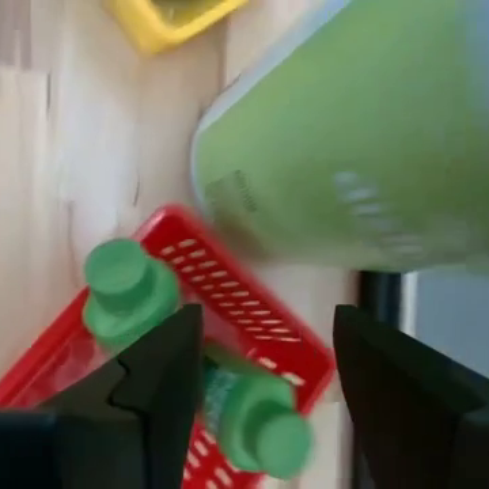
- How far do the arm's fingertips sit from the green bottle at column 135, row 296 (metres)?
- 0.050 m
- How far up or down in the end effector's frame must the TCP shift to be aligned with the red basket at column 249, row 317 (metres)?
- down 0.056 m
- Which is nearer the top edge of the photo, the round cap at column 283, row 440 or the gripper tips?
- the gripper tips
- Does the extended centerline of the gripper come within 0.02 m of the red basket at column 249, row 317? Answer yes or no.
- no
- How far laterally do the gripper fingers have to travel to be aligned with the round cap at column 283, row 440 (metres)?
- right 0.008 m
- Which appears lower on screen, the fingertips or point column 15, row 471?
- point column 15, row 471
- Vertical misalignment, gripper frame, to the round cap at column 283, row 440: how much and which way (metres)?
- down 0.056 m
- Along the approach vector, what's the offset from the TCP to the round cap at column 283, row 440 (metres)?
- 0.018 m
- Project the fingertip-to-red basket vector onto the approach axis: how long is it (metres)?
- 0.101 m
